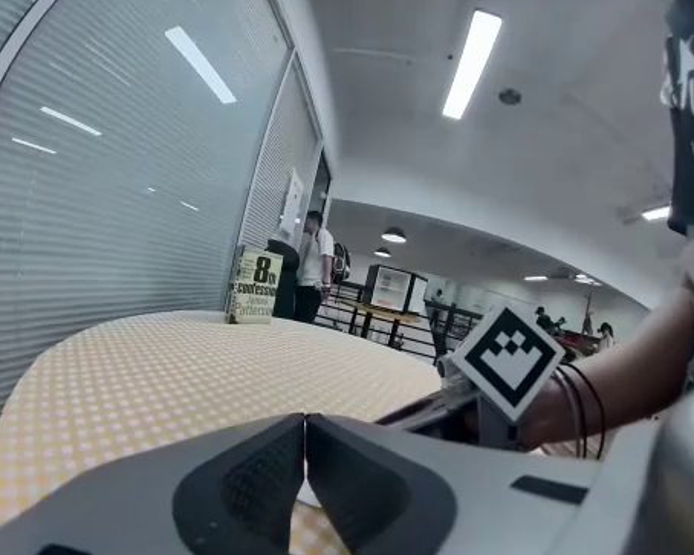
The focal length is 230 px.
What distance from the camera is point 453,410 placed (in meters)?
0.15

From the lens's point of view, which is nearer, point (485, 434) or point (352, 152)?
point (485, 434)

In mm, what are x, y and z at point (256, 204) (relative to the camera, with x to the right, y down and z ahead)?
(-497, -426, 1216)

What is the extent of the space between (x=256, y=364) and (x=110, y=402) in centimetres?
27.8

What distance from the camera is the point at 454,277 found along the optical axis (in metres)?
4.66

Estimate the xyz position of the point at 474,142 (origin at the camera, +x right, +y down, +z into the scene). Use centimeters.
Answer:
(178.3, -182.6, 289.2)

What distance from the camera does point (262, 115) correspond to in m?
1.07

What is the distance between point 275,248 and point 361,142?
103.83 inches

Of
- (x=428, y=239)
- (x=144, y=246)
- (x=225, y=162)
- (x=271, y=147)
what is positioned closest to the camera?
(x=144, y=246)

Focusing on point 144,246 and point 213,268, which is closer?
point 144,246

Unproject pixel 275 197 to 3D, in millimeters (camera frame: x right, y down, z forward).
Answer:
(-456, -542, 1466)

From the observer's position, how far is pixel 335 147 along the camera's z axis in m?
2.77

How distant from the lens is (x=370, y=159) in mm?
3173

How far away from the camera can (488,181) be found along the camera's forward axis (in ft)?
10.13

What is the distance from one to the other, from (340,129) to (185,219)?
109.96 inches

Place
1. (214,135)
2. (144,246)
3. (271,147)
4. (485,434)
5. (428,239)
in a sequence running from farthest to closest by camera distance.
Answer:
(428,239), (271,147), (214,135), (144,246), (485,434)

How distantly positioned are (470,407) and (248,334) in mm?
591

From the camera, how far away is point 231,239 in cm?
105.0

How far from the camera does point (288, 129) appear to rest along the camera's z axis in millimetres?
1425

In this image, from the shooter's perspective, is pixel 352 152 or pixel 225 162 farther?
pixel 352 152

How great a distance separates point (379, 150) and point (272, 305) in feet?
10.30

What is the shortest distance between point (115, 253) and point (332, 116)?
8.621 ft

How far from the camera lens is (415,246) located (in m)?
4.75
